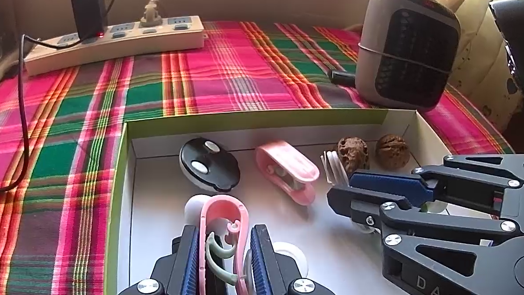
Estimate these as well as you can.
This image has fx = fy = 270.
### Does the pink clip near (279, 161) fit in 10 millimeters of space side to side? Return a boolean.
false

### What's the real length of the pink clip near (279, 161), longest dimension?
Somewhere around 45 millimeters.

### The power strip — depth?
That's 311 millimeters.

### What distance separates the pink clip near (279, 161) from the camera?
Approximately 162 millimeters.

